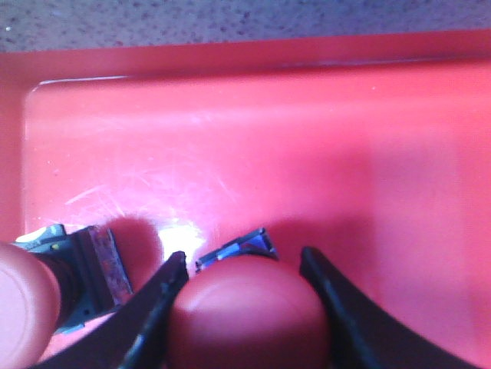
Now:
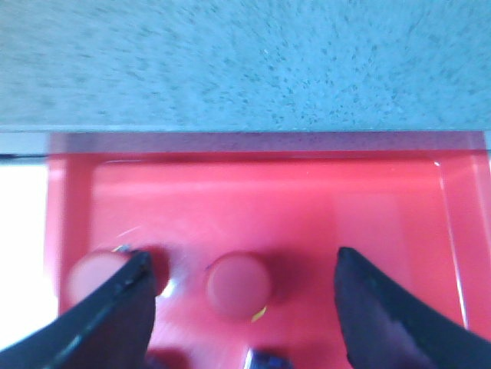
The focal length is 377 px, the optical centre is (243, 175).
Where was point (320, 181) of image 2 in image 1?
[396, 103]
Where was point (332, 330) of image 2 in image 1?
hidden
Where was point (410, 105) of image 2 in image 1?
out of view
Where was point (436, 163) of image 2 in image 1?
out of view
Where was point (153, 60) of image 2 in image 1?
out of view
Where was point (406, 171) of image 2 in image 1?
out of view
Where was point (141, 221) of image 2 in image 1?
[103, 177]
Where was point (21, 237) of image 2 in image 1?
out of view
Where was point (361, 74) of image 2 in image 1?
out of view
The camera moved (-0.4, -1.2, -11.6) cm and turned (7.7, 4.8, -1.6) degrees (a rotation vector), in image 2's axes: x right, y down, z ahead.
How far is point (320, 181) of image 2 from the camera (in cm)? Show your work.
In image 1: (396, 103)
Lens distortion: small
With the camera's turn undone = (396, 103) rotated by (-7.7, -4.8, 1.6) degrees = (359, 160)
Shift in x = 359 - 320 = 39 px
Pixels from centre = 359 - 243 = 116 px
Depth = (focal length · move right - pixels from centre · move ahead) / shift = (377 · (-0.4) - 116 · (-11.6)) / 39 = (-150.8 - (-1345.6)) / 39 = 1194.8 / 39 = 30.6 cm
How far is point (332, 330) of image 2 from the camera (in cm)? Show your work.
In image 1: hidden, so can't triangulate
Depth ≈ 28.3 cm
